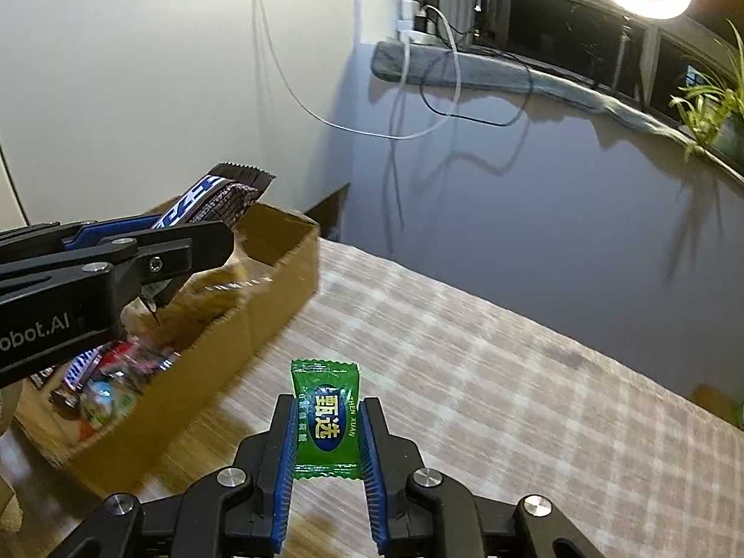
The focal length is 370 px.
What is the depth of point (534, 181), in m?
0.540
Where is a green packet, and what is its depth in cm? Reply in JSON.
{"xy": [326, 385], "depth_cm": 12.2}
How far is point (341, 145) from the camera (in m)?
0.682
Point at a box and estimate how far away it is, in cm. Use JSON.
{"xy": [112, 460], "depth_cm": 16.3}
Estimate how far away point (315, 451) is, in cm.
11.3
